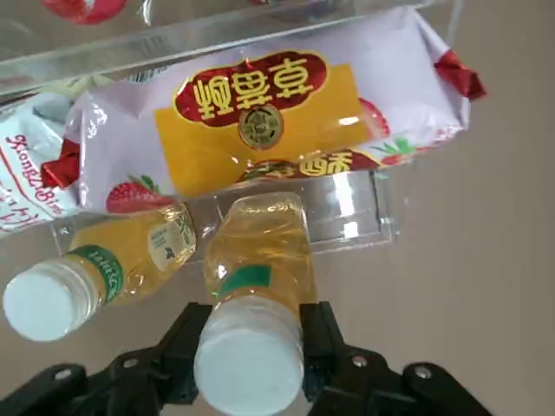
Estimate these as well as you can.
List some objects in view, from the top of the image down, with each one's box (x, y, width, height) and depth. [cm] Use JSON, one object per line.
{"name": "strawberry candy package", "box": [43, 8, 442, 205], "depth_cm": 13.0}
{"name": "clear plastic container", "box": [10, 164, 402, 103], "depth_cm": 31.4}

